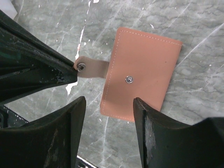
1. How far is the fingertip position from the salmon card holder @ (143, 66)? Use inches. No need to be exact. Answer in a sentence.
The straight-line distance between the gripper tips and the salmon card holder @ (143, 66) is 2 inches.
